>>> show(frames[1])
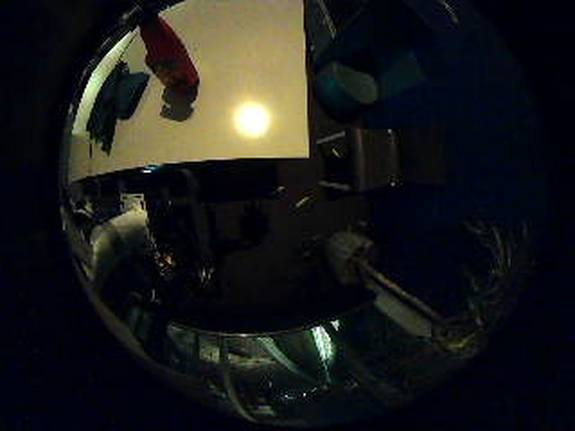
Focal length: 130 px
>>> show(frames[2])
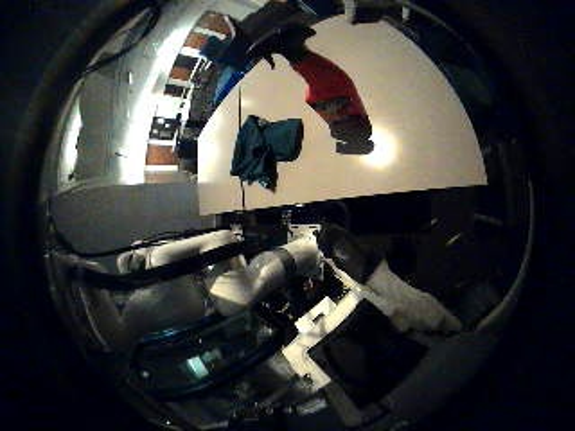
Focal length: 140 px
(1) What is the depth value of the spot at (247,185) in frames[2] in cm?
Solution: 61 cm
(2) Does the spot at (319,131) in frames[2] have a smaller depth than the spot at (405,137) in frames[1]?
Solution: yep
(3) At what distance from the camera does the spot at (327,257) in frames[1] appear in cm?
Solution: 125 cm
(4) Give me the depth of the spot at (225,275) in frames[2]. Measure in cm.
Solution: 25 cm
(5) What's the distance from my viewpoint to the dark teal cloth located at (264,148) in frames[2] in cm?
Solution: 45 cm
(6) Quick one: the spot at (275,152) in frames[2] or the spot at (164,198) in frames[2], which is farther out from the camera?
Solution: the spot at (164,198) in frames[2]
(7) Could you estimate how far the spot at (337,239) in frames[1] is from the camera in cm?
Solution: 121 cm
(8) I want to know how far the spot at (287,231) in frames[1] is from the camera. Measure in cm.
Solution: 129 cm
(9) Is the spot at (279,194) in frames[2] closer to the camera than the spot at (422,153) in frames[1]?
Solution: yep
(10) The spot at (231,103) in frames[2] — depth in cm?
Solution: 70 cm
